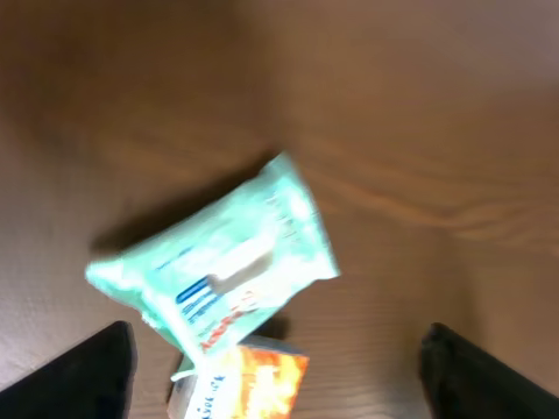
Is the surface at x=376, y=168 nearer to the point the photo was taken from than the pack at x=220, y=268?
Nope.
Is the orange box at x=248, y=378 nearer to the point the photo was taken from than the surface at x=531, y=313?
Yep.
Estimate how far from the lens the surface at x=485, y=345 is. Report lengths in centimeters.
Approx. 41.0 cm.
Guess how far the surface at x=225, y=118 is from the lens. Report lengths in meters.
Approx. 0.215 m.
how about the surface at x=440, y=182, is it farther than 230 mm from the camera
Yep.
